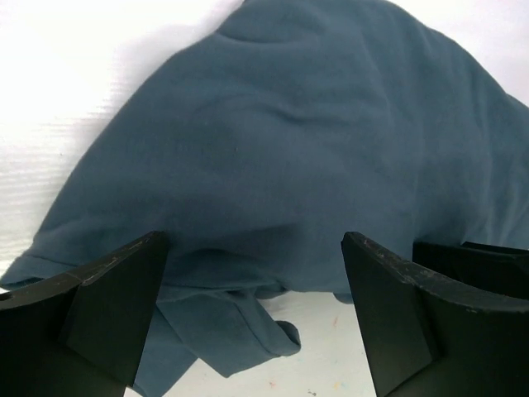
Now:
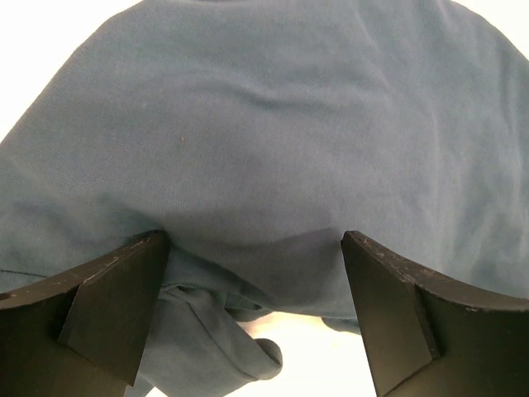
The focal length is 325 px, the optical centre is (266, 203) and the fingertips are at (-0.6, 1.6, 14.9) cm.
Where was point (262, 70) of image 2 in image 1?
[293, 93]
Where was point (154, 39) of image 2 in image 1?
[211, 70]
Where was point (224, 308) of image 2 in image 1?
[256, 298]
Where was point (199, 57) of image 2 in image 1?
[246, 84]
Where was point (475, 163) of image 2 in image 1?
[454, 163]
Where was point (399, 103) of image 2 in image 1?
[395, 116]
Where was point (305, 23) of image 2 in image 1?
[327, 56]
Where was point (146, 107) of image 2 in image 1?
[207, 125]
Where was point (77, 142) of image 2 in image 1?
[150, 155]
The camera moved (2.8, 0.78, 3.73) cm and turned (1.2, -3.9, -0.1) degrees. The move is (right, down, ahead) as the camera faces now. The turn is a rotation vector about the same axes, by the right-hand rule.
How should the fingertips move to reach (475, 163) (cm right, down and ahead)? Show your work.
Match in image 1: (454, 163)
Lens distortion: small
Without the rotation = (454, 163) rotated by (-1.2, 3.9, 0.1) degrees = (484, 169)
Parallax in x = 484 - 475 = 9 px, too small to triangulate
Depth: about 23.2 cm
Right of the camera: about 15.1 cm
Down from the camera: about -2.9 cm
From the fingertips = (right, down, depth) - fingertips = (15.1, -2.9, 23.2) - (-0.6, 1.6, 14.9) = (15.7, -4.5, 8.3) cm
Between the fingers? no
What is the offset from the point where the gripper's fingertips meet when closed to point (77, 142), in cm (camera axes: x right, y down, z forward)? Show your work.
Match in image 1: (150, 155)
Lens distortion: small
Without the rotation = (150, 155) rotated by (-1.2, 3.9, 0.1) degrees = (175, 163)
Parallax in x = 175 - 77 = 98 px
Pixels from centre = 175 - 266 = -91 px
Depth = (focal length * move right - pixels from centre * move ahead) / parallax = (325 * 2.8 - (-91) * 3.73) / 98 = (910 - (-339.43)) / 98 = 1249.43 / 98 = 12.7 cm
Right of the camera: about -7.5 cm
Down from the camera: about -2.4 cm
From the fingertips = (right, down, depth) - fingertips = (-7.5, -2.4, 12.7) - (-0.6, 1.6, 14.9) = (-6.9, -4.0, -2.2) cm
Between the fingers? no
